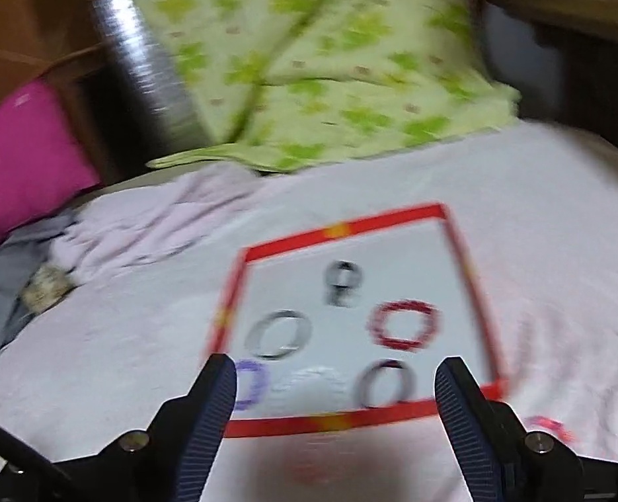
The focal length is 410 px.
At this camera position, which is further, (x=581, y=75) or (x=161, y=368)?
(x=581, y=75)

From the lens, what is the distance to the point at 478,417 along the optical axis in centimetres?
8.2

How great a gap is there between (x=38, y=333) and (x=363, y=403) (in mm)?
635

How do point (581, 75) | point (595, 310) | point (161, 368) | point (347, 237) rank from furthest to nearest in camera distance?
point (581, 75) > point (347, 237) > point (161, 368) > point (595, 310)

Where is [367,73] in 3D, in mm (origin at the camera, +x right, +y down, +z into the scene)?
(125, -393, 831)

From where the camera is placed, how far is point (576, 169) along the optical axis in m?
0.493

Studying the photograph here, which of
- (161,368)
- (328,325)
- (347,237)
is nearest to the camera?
(328,325)

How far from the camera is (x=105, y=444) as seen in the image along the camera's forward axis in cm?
36.6

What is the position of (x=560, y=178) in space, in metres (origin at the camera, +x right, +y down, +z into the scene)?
(0.355, -0.105, 0.490)

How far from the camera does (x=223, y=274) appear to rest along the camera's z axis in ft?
1.851

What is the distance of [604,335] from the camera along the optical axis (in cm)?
28.2

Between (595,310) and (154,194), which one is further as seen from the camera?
(154,194)

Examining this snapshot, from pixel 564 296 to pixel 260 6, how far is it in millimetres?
874

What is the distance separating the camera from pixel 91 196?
3.048 feet

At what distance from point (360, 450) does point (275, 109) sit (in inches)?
32.44

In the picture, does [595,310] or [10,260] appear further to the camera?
[10,260]

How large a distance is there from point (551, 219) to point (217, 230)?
0.528 m

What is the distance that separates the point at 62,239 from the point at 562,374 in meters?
0.923

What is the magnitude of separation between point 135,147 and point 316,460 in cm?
114.2

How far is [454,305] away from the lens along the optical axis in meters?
0.369

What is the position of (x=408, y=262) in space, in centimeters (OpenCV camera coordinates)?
(11.0, 1.3, 44.0)

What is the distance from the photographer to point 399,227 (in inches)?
19.36

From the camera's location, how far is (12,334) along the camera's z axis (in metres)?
0.659
